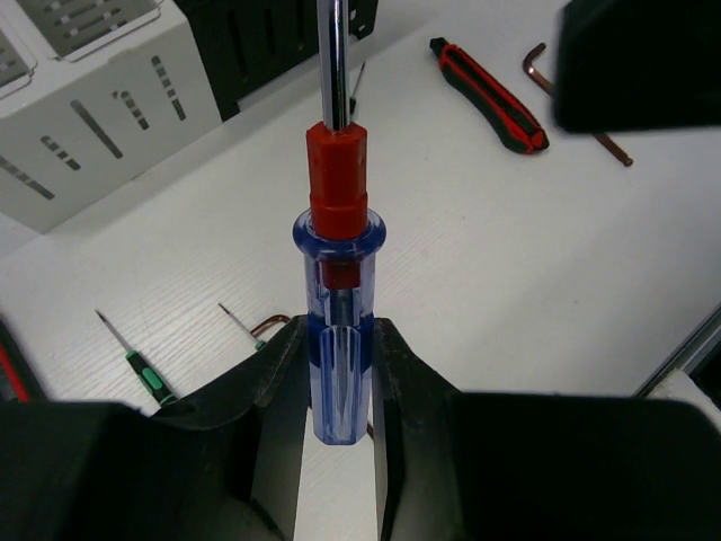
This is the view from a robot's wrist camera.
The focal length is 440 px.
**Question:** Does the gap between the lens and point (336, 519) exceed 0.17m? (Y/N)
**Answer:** Y.

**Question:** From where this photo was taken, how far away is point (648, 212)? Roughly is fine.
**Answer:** 0.44m from the camera.

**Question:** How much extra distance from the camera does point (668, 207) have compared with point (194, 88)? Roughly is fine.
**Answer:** Depth difference is 0.08m.

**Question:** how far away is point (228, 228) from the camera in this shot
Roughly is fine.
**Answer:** Point (228, 228) sits about 0.39m away.

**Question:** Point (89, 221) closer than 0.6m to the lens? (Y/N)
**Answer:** Y.

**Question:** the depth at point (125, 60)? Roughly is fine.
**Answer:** 0.29m, roughly.

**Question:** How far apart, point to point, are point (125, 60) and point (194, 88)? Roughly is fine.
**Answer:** About 0.07m, straight-line.

